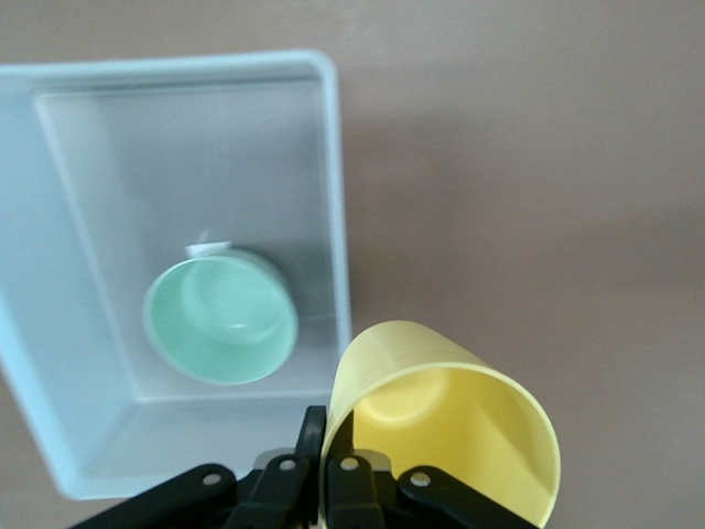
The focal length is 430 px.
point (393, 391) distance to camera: 0.228 meters
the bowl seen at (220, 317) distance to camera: 0.397 meters
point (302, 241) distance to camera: 0.368 meters
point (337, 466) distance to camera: 0.116 meters
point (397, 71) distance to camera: 0.313 meters
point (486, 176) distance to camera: 0.348 meters
